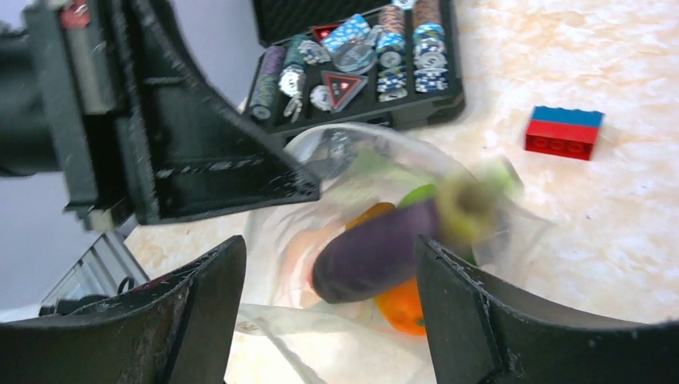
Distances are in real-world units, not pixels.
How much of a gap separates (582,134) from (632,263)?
12.8 centimetres

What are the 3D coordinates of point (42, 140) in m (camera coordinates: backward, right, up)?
(-0.136, -0.118, 0.021)

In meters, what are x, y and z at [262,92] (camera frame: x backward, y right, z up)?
(-0.540, -0.121, 0.159)

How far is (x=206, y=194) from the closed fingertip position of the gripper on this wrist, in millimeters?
67

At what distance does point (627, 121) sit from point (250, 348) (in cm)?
48.6

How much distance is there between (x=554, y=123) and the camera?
0.357 meters

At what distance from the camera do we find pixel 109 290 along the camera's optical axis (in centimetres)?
55.3

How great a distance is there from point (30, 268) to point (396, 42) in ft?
2.266

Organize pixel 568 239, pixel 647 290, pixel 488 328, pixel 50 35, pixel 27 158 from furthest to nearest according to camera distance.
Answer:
pixel 568 239
pixel 647 290
pixel 27 158
pixel 50 35
pixel 488 328

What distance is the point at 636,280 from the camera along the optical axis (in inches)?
11.50

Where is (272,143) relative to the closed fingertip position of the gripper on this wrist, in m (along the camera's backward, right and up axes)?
(-0.021, -0.029, 0.045)

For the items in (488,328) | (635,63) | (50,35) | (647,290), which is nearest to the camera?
(488,328)

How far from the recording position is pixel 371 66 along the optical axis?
48.1 cm

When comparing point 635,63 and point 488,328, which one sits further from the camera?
point 635,63

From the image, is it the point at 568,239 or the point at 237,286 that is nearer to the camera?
the point at 237,286

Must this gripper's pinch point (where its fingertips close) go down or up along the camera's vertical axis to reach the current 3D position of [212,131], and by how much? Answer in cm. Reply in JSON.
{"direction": "up", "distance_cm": 4.9}

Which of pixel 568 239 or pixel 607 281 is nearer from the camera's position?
pixel 607 281

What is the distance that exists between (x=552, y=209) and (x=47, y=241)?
0.750 meters

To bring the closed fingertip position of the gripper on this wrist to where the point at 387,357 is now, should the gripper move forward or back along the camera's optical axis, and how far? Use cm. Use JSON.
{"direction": "forward", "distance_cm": 19.3}

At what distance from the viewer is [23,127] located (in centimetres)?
13.2

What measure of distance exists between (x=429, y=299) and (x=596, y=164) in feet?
1.086

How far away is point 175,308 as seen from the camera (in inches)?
3.17

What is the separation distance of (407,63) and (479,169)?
17.0cm

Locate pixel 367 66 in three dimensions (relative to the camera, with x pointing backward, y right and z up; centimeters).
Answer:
(-48.1, 3.8, 17.9)

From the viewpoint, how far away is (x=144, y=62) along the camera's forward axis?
0.140 m

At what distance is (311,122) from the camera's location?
1.555 ft

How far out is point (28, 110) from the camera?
0.427 ft
